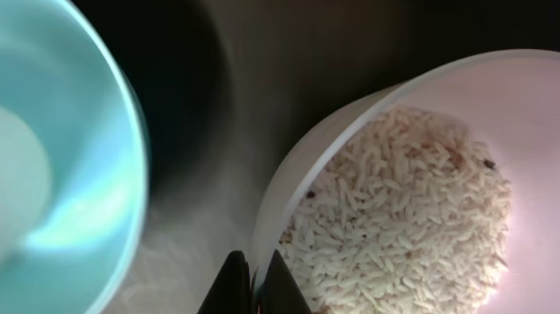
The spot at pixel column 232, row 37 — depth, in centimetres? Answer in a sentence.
The distance from the camera to the spot at pixel column 232, row 37 is 13.8 centimetres.
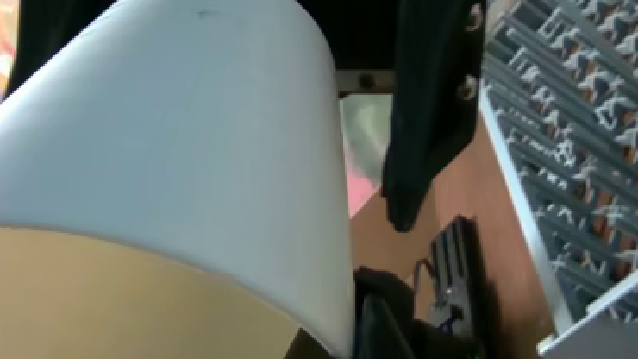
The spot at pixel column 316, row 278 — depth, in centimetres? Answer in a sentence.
The distance from the camera to the spot at pixel column 316, row 278 is 8.3 centimetres.
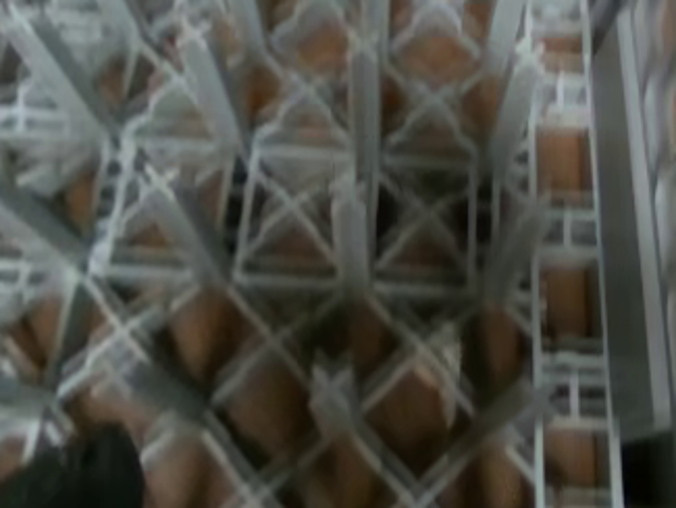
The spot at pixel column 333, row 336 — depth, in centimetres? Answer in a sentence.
The distance from the camera to the spot at pixel column 333, row 336 is 26.7 centimetres.
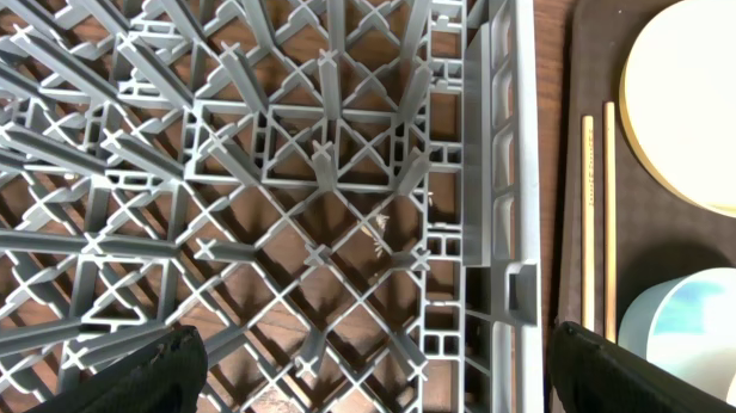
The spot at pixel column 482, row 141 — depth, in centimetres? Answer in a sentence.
The distance from the camera to the spot at pixel column 482, row 141 is 25.2 centimetres.
